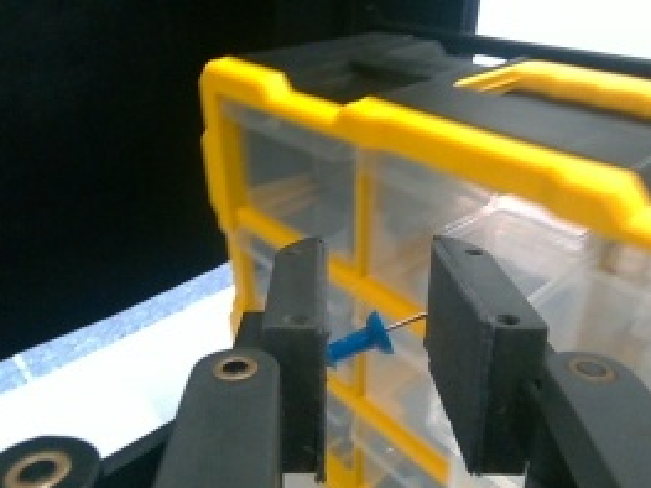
<question>Quick one: the organizer at (548, 184) or the spot at pixel (102, 199), which is farther out from the camera?</question>
<answer>the spot at pixel (102, 199)</answer>
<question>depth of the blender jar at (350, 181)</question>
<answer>no blender jar in view</answer>
<question>What is the distance between the camera and the spot at pixel (75, 206)?</question>
<answer>around 1216 millimetres</answer>
